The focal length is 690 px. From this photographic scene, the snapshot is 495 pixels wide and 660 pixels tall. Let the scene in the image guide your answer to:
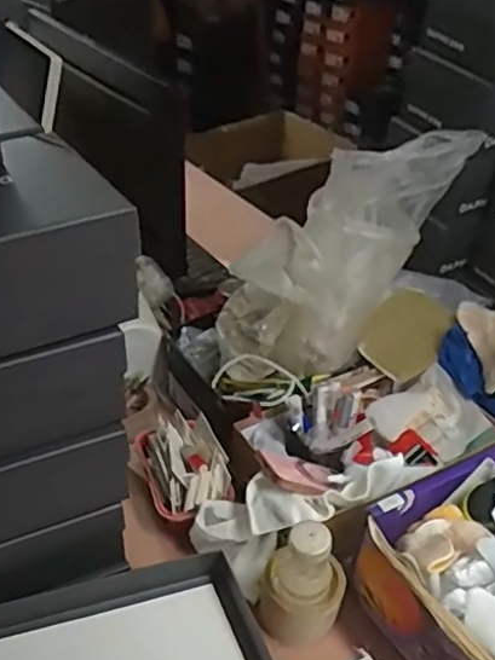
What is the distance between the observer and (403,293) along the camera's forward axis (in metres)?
1.056

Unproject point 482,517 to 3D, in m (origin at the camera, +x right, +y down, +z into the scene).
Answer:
(0.255, 0.209, 0.769)

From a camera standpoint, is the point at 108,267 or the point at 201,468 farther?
the point at 201,468

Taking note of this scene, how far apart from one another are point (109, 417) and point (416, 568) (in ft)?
1.134

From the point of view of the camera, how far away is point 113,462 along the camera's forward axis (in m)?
0.623

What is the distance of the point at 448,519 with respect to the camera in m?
0.759

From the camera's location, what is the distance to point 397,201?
101.8 cm

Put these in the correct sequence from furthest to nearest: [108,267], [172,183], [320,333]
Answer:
[172,183] > [320,333] > [108,267]

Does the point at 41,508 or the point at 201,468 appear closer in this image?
the point at 41,508

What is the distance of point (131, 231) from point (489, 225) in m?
0.807

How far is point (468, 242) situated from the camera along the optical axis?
122.3 centimetres

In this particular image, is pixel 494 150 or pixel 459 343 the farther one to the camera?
pixel 494 150

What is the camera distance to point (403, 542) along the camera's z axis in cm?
74.4

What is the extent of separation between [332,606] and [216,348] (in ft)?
1.438

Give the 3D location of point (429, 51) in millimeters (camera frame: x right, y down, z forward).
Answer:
(248, -379, 1137)

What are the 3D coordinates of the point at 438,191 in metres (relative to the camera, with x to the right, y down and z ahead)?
(0.245, -0.170, 1.016)

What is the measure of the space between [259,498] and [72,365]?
0.335m

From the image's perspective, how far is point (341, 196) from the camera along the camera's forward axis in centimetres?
95.9

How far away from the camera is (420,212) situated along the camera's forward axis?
103.0cm

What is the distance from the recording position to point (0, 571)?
62.5cm

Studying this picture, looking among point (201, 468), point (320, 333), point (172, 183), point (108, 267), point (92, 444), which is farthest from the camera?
point (172, 183)

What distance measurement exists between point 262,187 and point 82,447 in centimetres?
180.4

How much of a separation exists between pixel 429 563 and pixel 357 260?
0.401 metres
